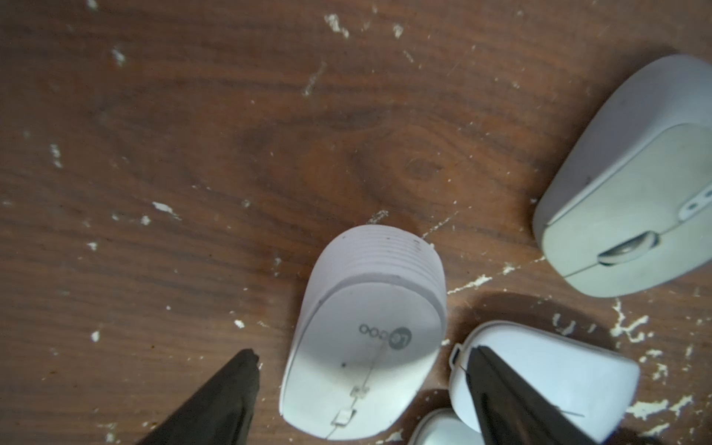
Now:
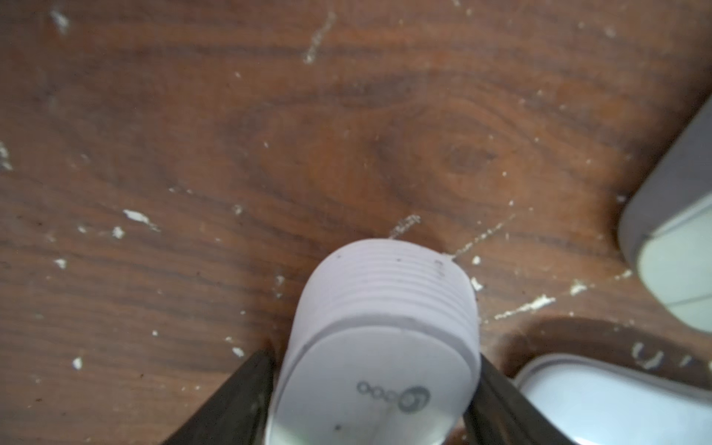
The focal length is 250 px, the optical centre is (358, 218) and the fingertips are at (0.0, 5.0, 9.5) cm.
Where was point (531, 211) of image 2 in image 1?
[470, 208]
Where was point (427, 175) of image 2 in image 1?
[393, 180]
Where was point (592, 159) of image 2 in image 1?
[511, 171]
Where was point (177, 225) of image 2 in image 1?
[195, 215]
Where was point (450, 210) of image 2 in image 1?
[411, 206]
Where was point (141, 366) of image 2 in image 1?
[153, 338]
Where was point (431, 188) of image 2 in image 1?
[396, 190]
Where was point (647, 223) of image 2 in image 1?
[546, 216]
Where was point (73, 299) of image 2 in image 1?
[99, 277]
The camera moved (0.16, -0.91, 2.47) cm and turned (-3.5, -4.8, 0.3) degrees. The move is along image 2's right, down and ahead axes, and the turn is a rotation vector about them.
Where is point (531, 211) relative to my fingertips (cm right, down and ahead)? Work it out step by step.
Match in image 1: (470, 208)
Lens distortion: small
With the camera's turn undone = (470, 208) rotated by (3.5, 4.8, -0.3) degrees = (497, 191)
Parallax in x = 497 - 531 = -34 px
Pixels from centre = 497 - 358 = 139 px
Depth = (focal length * move right - pixels from centre * move ahead) / parallax = (250 * 0.16 - 139 * 2.47) / (-34) = (40 - 343.33) / (-34) = -303.33 / (-34) = 8.9 cm
Right of the camera = (x - centre x) * depth / focal length = (531 - 358) * 8.9 / 250 = 6.2 cm
Down from the camera = (y - centre y) * depth / focal length = (211 - 218) * 8.9 / 250 = -0.2 cm
From the fingertips = (right, down, depth) - fingertips = (6.2, -0.2, 8.9) - (0.0, 5.0, 9.5) = (6.2, -5.2, -0.6) cm
Between the fingers? no
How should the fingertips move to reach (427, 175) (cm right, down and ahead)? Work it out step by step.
Match in image 1: (393, 180)
Lens distortion: small
With the camera's turn undone = (393, 180) rotated by (3.5, 4.8, -0.3) degrees = (415, 163)
Parallax in x = 415 - 427 = -12 px
Pixels from centre = 415 - 358 = 57 px
Depth = (focal length * move right - pixels from centre * move ahead) / parallax = (250 * 0.16 - 57 * 2.47) / (-12) = (40 - 140.79) / (-12) = -100.79 / (-12) = 8.4 cm
Right of the camera = (x - centre x) * depth / focal length = (427 - 358) * 8.4 / 250 = 2.3 cm
Down from the camera = (y - centre y) * depth / focal length = (175 - 218) * 8.4 / 250 = -1.4 cm
From the fingertips = (right, down, depth) - fingertips = (2.3, -1.4, 8.4) - (0.0, 5.0, 9.5) = (2.3, -6.4, -1.1) cm
Between the fingers? no
